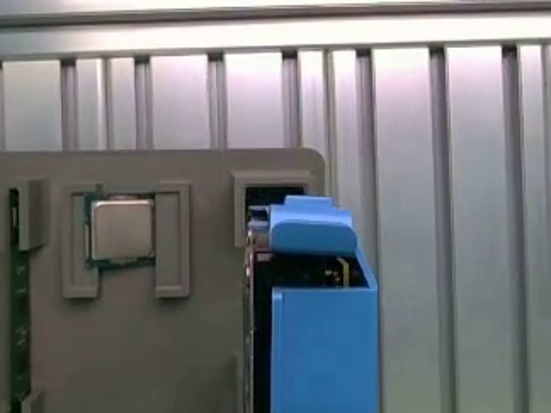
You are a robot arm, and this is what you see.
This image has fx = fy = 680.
### If the robot picked up the thin green circuit strip, would it need to carry it left or right to reach the square silver processor chip?
(A) right
(B) left
(A)

### How should the thin green circuit strip at x=19, y=257 be displaced, using the camera's left/right, up/down and forward/back directions, so that it sits where the grey parts tray at x=82, y=301 is?
(A) right: 3 cm, up: 2 cm, forward: 1 cm
(B) left: 3 cm, up: 2 cm, forward: 1 cm
(C) left: 3 cm, down: 2 cm, forward: 1 cm
(D) right: 3 cm, down: 2 cm, forward: 1 cm
(D)

### Determine whether the square silver processor chip is down or up from the grey parts tray at x=82, y=301 in the image.
(A) down
(B) up
(B)

### Do you think the square silver processor chip is narrow enough for the gripper fingers if they open to 1 cm?
(A) Yes
(B) No
(B)

